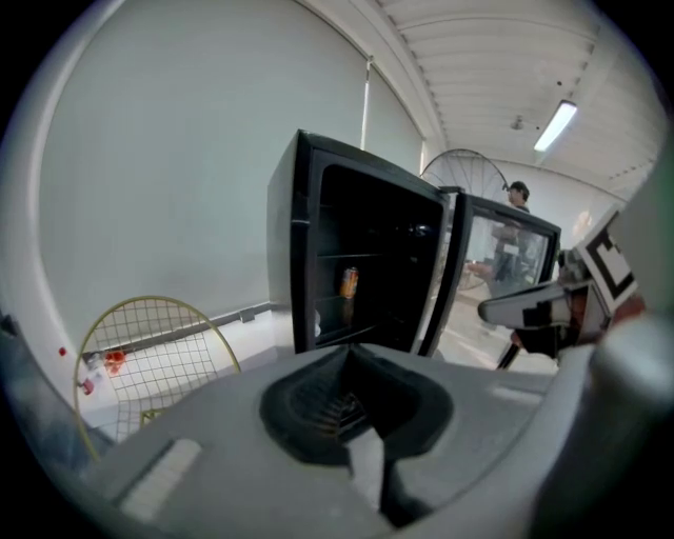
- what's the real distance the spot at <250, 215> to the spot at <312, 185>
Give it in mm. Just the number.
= 660
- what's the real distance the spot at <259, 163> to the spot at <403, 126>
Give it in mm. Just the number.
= 1892
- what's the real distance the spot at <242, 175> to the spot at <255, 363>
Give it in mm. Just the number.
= 858
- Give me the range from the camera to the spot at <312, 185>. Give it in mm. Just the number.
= 177
